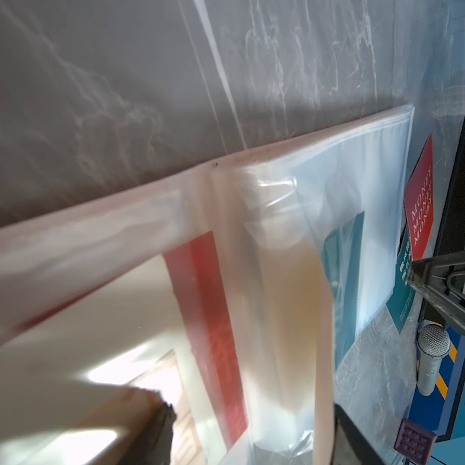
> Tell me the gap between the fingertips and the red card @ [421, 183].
335 mm
